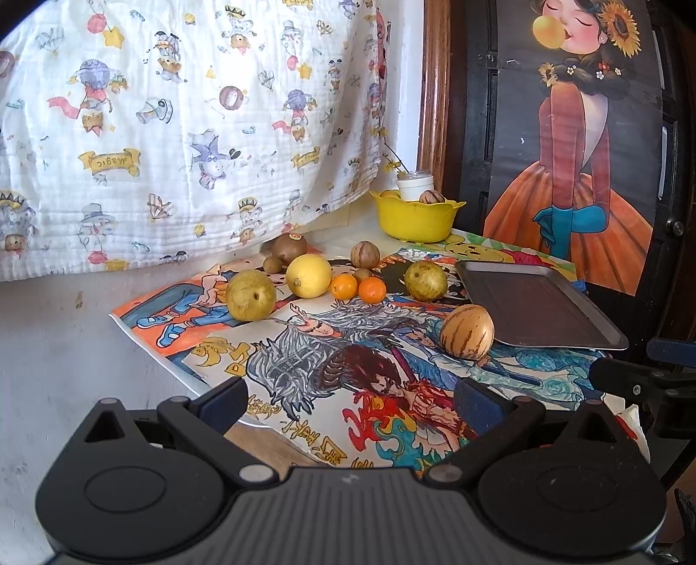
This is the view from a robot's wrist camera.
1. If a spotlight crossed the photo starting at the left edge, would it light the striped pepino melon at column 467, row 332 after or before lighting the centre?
after
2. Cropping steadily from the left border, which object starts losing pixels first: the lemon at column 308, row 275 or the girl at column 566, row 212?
the lemon
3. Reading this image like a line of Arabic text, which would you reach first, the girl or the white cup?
the girl
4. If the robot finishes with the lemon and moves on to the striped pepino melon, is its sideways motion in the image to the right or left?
right
